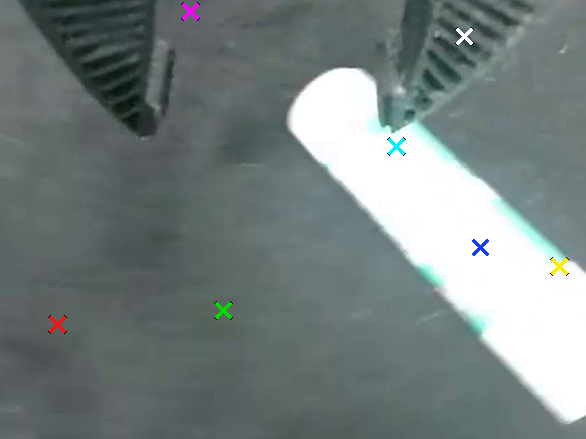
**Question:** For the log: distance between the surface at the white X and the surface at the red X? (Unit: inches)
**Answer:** The vector from the surface at the white X to the surface at the red X has a length of 3.7 inches.

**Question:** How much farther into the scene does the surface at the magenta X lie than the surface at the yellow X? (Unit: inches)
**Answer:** The depth of the surface at the magenta X exceeds that of the surface at the yellow X by 1.3 inches.

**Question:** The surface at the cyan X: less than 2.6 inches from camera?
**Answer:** no

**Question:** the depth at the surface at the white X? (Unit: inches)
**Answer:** The distance from the camera to the surface at the white X is 4.0 inches.

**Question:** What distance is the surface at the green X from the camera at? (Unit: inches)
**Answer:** The distance between the lens and the surface at the green X is 5.1 inches.

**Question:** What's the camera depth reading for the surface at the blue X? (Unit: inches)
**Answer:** By my estimate, the surface at the blue X is 5.4 inches from the camera.

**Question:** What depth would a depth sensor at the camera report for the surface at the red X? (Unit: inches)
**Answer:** Along the camera's viewing axis, the surface at the red X is 5.1 inches out.

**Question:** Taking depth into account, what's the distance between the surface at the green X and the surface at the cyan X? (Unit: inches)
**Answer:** Between the surface at the green X and the surface at the cyan X, the distance is 2.3 inches.

